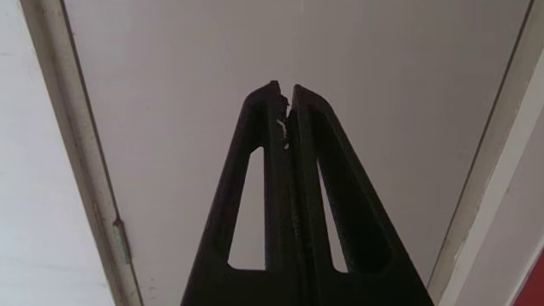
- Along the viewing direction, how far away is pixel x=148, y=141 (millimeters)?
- 728 mm
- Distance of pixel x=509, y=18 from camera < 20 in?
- no
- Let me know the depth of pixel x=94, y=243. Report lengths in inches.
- 32.5 in
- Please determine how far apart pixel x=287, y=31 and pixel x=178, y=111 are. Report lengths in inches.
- 6.9 in
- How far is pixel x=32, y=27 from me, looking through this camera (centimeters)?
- 57.7 cm
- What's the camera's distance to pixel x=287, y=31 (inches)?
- 24.3 in
